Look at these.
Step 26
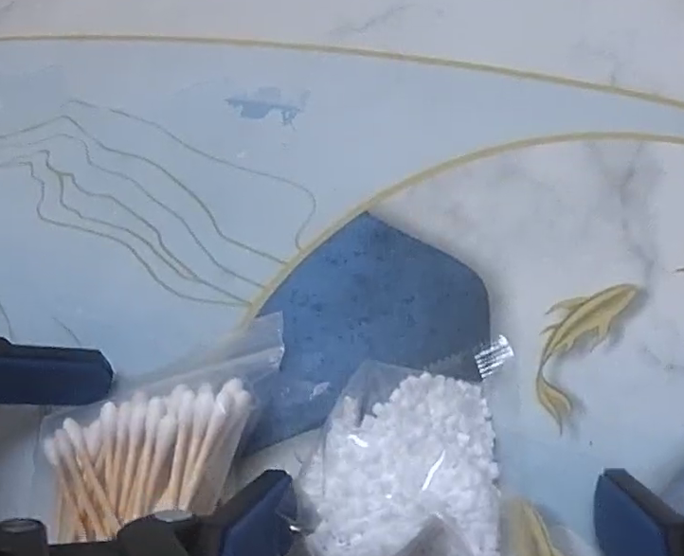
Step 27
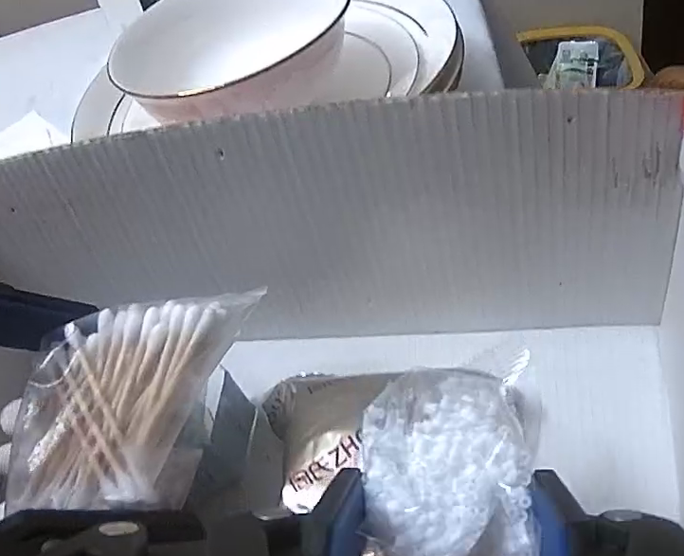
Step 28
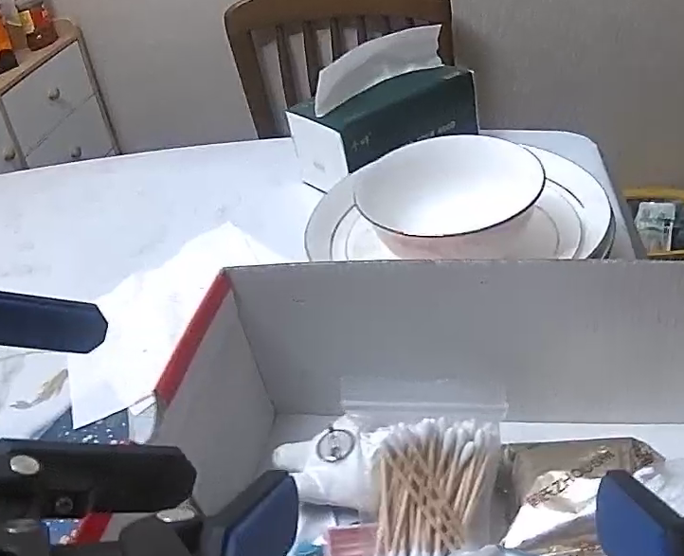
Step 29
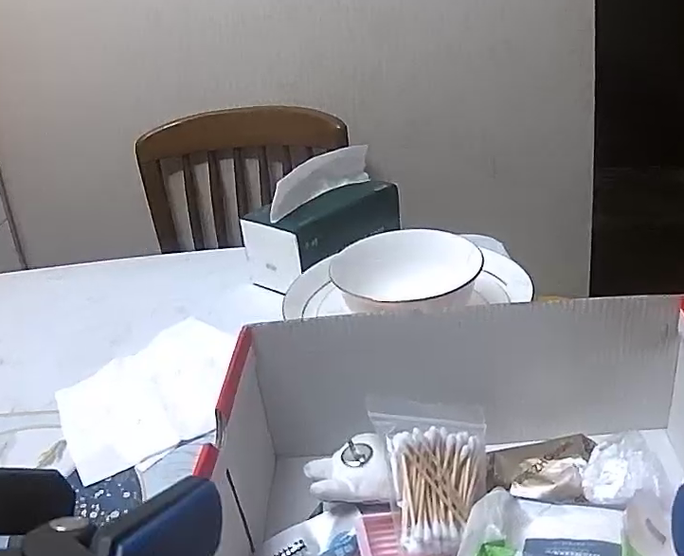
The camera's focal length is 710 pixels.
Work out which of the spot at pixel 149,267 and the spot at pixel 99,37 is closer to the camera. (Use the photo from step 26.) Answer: the spot at pixel 149,267
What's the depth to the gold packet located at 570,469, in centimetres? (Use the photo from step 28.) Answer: 29.1 cm
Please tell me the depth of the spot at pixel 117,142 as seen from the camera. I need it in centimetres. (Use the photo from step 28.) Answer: 156.0 cm
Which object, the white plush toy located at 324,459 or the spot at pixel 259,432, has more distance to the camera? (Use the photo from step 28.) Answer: the spot at pixel 259,432
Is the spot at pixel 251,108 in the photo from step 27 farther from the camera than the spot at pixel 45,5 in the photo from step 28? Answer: no
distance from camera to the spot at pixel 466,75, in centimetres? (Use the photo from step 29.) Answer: 135.0 cm
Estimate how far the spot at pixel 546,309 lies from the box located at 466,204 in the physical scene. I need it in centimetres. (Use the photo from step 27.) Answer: 5.9 cm
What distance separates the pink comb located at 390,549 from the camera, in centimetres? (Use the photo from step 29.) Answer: 35.5 cm
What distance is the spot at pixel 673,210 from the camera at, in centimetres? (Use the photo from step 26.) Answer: 20.6 cm
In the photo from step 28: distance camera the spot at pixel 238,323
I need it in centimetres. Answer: 37.1 cm
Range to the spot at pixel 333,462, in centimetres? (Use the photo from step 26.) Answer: 14.2 cm
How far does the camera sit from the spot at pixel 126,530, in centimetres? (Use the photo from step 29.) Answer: 9.4 cm
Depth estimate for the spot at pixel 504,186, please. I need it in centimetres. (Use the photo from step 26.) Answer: 22.6 cm
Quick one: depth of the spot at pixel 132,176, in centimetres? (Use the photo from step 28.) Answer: 75.1 cm
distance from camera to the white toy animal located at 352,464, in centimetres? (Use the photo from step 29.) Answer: 38.4 cm
